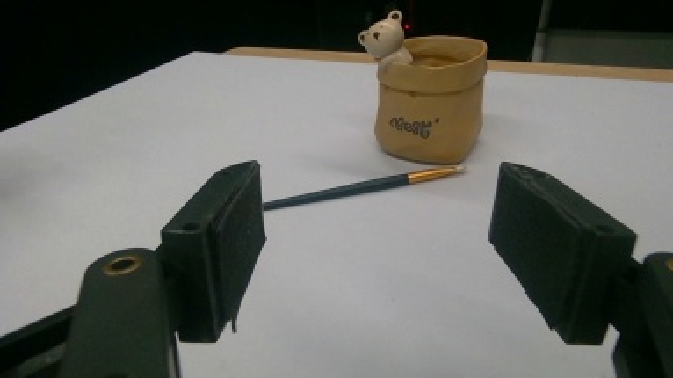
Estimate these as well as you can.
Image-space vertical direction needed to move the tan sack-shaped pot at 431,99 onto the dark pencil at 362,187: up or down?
Down
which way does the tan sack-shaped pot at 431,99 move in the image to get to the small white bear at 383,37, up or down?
Up
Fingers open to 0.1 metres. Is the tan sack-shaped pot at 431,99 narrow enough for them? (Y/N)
Y
